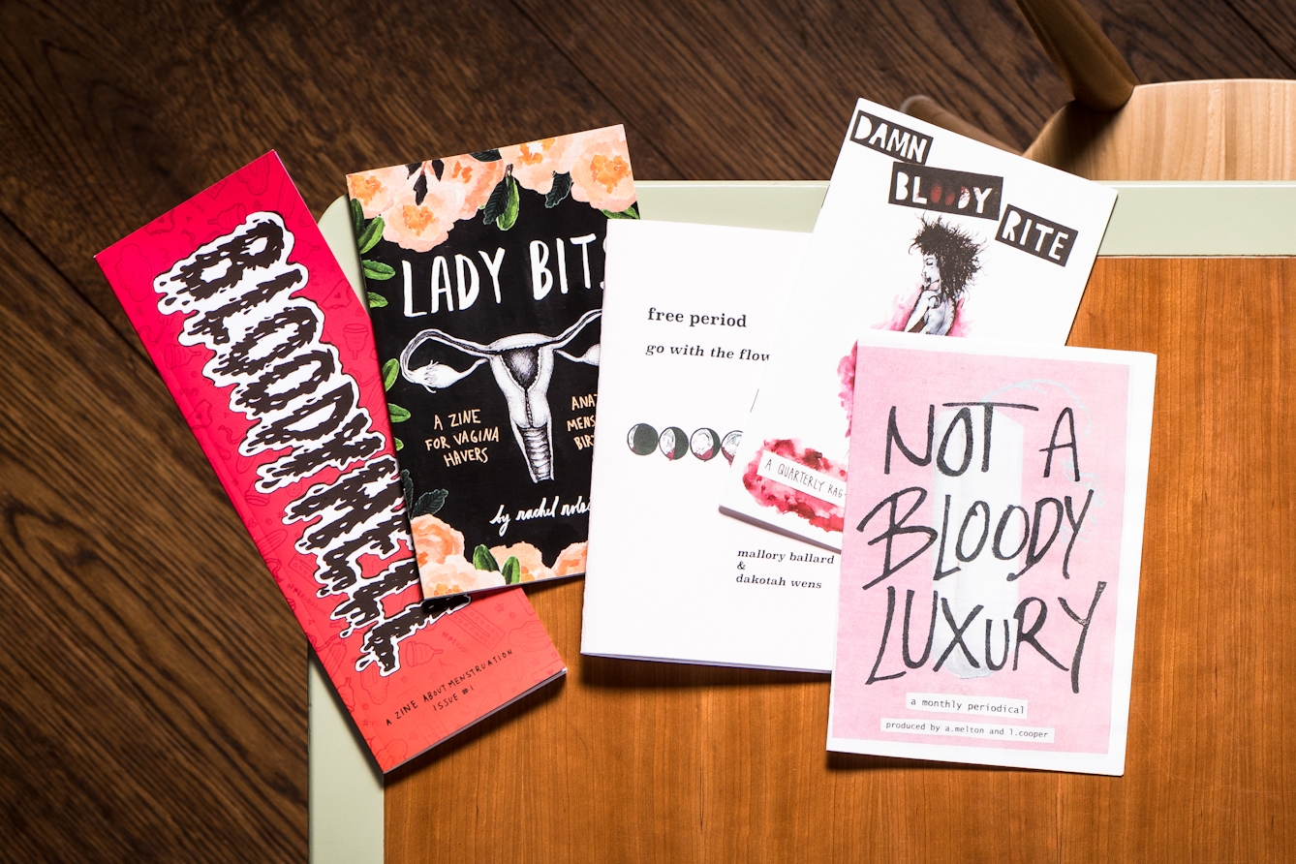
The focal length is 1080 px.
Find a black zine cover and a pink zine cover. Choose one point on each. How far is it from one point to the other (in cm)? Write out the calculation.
Black zine cover: at (491, 345), depth ≈ 53.4 cm
Pink zine cover: at (314, 457), depth ≈ 54.3 cm
Gap in the image plane ≈ 10.6 cm
Depth gap = 54.3 - 53.4 = 0.9 cm
Total distance = √(gap in the image plane² + depth gap²) = √(10.6² + 0.9²) = 10.6 cm
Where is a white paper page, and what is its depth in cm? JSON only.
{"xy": [909, 291], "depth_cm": 52.4}
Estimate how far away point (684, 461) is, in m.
0.53
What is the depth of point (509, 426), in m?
0.54
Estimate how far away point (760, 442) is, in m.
0.53
